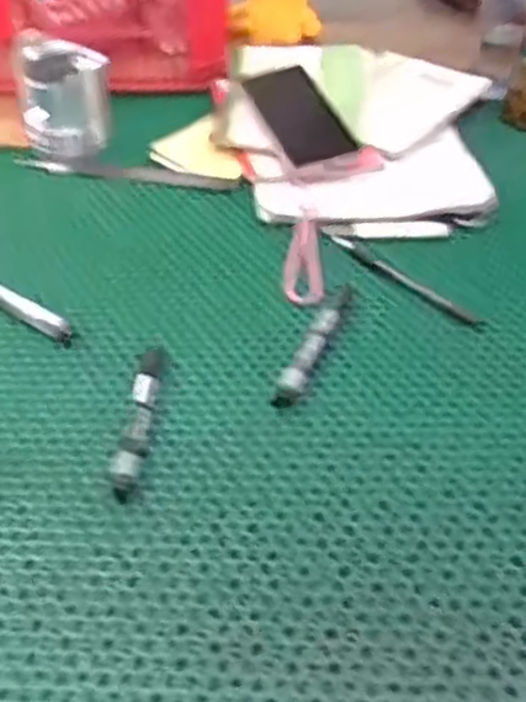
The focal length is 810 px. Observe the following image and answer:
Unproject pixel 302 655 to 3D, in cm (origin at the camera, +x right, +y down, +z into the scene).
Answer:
(2.2, 16.9, 43.9)

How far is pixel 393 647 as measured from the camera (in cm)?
44.8

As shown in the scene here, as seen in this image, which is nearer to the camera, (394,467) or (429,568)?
(429,568)

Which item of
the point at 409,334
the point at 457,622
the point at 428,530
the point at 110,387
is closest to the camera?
the point at 457,622

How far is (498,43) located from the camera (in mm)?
931

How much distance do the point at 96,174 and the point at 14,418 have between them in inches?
13.08

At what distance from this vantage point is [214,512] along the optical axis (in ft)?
1.674

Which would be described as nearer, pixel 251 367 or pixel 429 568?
pixel 429 568

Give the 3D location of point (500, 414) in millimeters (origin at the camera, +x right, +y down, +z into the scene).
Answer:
(166, 48, 603)

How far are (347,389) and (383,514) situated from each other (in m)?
0.119

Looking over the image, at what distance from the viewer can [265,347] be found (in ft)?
2.138

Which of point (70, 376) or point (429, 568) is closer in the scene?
point (429, 568)

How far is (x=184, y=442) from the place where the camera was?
0.553 m

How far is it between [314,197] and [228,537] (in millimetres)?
407

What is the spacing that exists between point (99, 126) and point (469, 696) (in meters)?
0.656

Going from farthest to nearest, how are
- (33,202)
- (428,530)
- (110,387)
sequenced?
(33,202), (110,387), (428,530)

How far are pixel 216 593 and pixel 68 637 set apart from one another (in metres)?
0.090

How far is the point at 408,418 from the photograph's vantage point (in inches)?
23.74

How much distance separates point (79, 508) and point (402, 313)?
1.047 ft

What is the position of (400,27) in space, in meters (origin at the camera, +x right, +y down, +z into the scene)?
(0.192, -0.464, 1.277)

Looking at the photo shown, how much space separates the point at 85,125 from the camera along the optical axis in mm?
852

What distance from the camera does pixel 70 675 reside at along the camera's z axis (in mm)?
414

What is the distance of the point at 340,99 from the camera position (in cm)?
93.9
